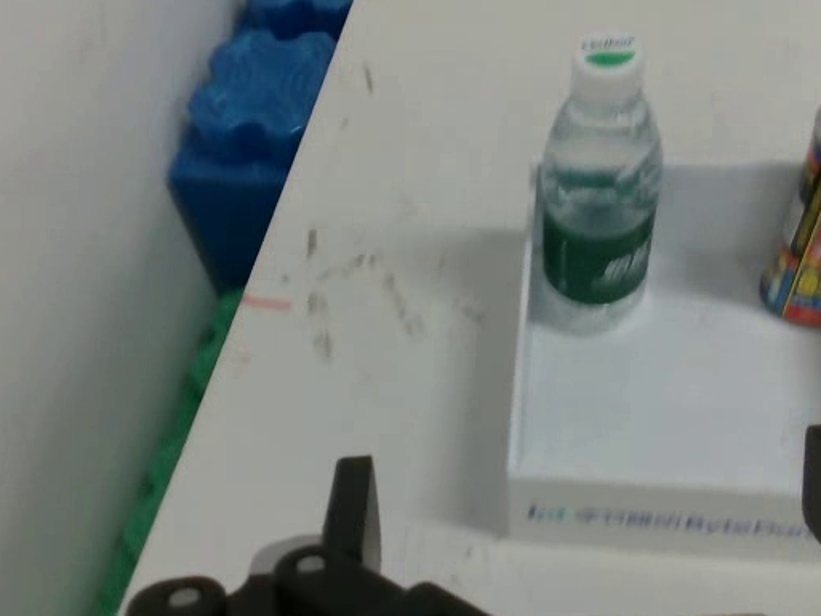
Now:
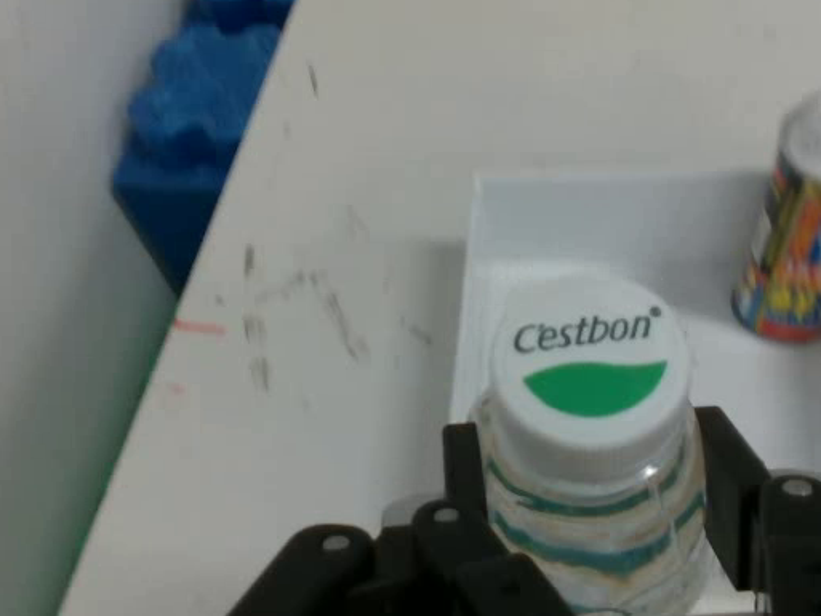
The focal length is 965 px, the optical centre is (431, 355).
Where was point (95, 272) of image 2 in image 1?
[151, 259]
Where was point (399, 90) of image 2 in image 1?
[448, 92]
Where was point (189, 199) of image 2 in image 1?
[244, 192]
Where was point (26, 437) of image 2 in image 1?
[86, 410]
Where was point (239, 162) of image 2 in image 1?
[300, 154]
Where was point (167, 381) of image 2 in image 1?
[236, 350]
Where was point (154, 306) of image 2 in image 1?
[199, 295]
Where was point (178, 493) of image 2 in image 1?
[249, 450]
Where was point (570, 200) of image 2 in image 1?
hidden
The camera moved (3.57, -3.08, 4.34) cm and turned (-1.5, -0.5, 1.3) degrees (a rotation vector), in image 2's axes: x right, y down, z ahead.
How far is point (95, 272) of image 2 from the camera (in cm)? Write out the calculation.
Match in image 1: (151, 259)
Lens distortion: small
Corrected for the turn = (151, 259) rotated by (1.5, 0.5, -1.3) degrees = (157, 240)
Parallax in x = 157 - 95 = 62 px
Pixels from centre = 157 - 431 = -274 px
Depth = (focal length · move right - pixels from centre · move ahead) / parallax = (965 · 3.57 - (-274) · 4.34) / 62 = (3445.05 - (-1189.16)) / 62 = 4634.21 / 62 = 74.7 cm
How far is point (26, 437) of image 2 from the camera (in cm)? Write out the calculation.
Match in image 1: (86, 410)
Lens distortion: small
Corrected for the turn = (86, 410) rotated by (1.5, 0.5, -1.3) degrees = (97, 392)
Parallax in x = 97 - 26 = 71 px
Pixels from centre = 97 - 431 = -334 px
Depth = (focal length · move right - pixels from centre · move ahead) / parallax = (965 · 3.57 - (-334) · 4.34) / 71 = (3445.05 - (-1449.56)) / 71 = 4894.61 / 71 = 68.9 cm
